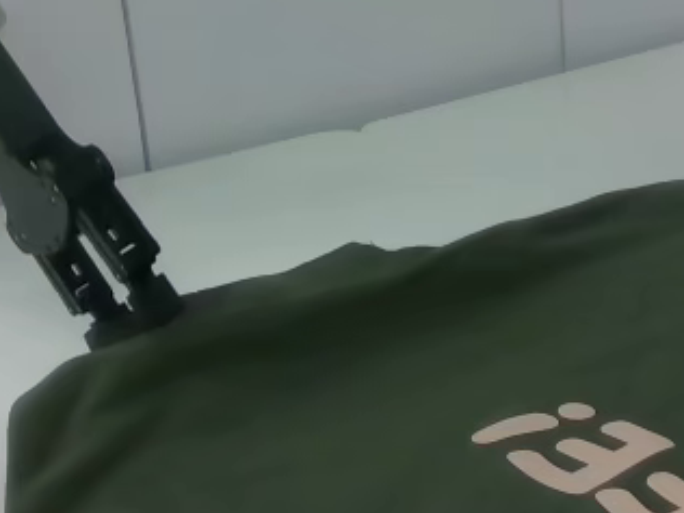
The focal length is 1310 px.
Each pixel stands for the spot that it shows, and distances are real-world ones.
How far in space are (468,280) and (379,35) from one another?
451 mm

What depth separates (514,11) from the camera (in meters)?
1.096

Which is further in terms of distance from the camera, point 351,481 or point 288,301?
point 288,301

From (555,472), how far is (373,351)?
12.9 cm

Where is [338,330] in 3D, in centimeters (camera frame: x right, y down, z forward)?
(-0.1, 3.3, 58.7)

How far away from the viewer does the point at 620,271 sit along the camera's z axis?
0.638 m

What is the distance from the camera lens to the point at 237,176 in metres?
0.897

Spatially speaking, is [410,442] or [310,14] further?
[310,14]

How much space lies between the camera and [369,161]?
897 millimetres

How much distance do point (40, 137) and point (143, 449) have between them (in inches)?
6.09

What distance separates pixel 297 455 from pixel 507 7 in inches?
26.90

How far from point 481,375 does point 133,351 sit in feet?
0.479

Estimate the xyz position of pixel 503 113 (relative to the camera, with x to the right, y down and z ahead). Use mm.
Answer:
(122, -108, 992)

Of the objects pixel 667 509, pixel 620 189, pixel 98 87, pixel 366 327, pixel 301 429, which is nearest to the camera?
pixel 667 509

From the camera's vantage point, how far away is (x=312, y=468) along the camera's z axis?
479 mm

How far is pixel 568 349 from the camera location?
0.558 meters

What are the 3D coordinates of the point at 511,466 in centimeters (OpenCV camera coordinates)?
(5.9, 7.3, 46.8)

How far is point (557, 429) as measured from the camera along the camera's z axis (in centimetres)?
49.1

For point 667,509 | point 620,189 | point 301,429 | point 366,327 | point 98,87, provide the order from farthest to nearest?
1. point 98,87
2. point 620,189
3. point 366,327
4. point 301,429
5. point 667,509

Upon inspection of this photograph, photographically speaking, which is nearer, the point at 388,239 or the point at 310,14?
the point at 388,239

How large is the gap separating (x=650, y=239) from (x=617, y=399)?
0.612 feet

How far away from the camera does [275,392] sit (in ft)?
1.774

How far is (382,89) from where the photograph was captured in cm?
105.2
